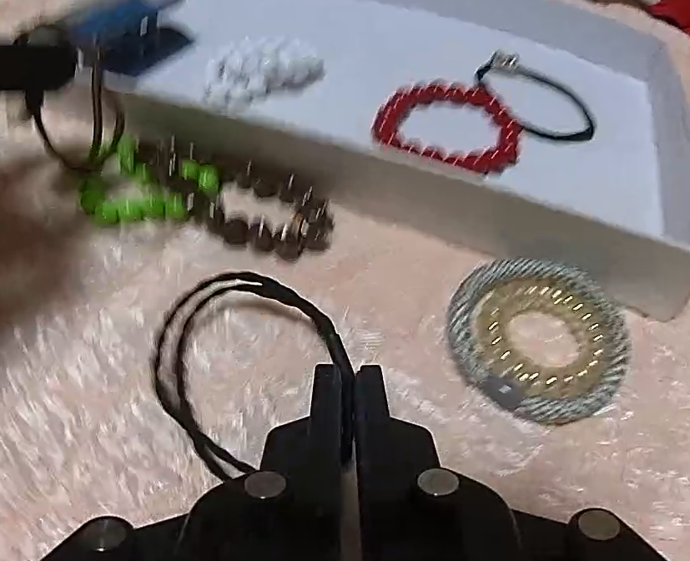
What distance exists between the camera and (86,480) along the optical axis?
117 millimetres

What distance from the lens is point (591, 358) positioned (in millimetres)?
145

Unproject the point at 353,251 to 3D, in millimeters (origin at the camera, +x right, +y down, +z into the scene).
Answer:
(3, -10, 173)

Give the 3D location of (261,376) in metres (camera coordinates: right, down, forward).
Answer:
(-0.023, 0.027, 0.141)

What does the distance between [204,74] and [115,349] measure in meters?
0.17

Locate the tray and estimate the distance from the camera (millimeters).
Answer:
(677,194), 189 millimeters

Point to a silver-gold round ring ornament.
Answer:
[539, 340]

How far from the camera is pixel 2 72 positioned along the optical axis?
11.8 centimetres

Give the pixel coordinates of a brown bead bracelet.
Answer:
(272,219)

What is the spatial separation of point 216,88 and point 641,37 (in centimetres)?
26.2

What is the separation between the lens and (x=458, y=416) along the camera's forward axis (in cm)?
13.6

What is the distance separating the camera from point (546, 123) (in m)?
0.23

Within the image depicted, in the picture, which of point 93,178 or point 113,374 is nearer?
point 113,374

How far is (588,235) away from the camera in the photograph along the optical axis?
0.15 m

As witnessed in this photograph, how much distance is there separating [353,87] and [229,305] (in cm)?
14.0

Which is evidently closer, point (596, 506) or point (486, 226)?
point (596, 506)

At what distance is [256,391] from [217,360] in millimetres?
16

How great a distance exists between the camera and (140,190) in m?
0.19

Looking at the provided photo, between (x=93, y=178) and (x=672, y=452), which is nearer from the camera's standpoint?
(x=672, y=452)

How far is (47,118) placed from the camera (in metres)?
0.22
